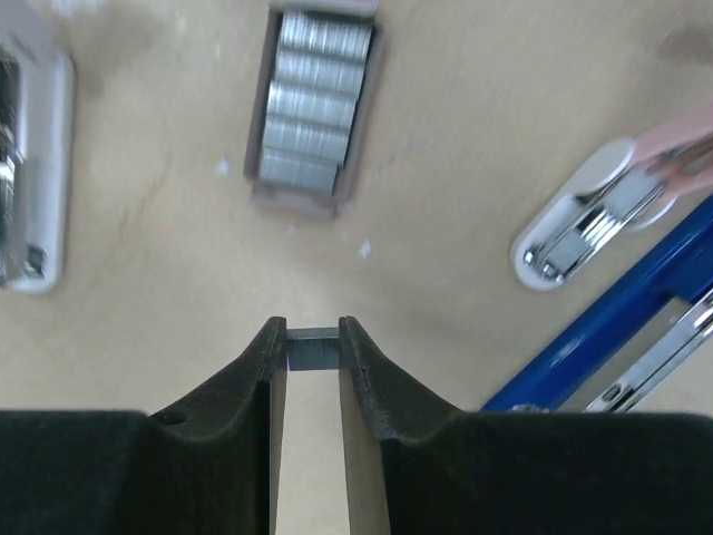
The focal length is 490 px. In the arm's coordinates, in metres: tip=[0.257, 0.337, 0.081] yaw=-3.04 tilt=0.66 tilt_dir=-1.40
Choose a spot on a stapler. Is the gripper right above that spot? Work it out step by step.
Stapler: at (710, 268)
Spot straight below the gripper: (313, 320)
Error right in the image ≈ 0.155 m
Error up in the image ≈ 0.007 m
Image right, in the arm's axes = (cos(yaw), sin(yaw)) = (cos(-3.04), sin(-3.04)) = (-0.995, -0.101)
Image up, in the arm's axes = (-sin(yaw), cos(yaw)) = (0.101, -0.995)
Move = error right × image right + error up × image up = 0.155 × (-0.995, -0.101) + 0.007 × (0.101, -0.995) = (-0.154, -0.023) m
New position = tip + move = (0.257, 0.337) + (-0.154, -0.023) = (0.103, 0.314) m
Distance to move = √((-0.154)² + (-0.023)²) = 0.156 m
Lined up (within 0.02 m)? 0.156 ≥ 0.02, so no
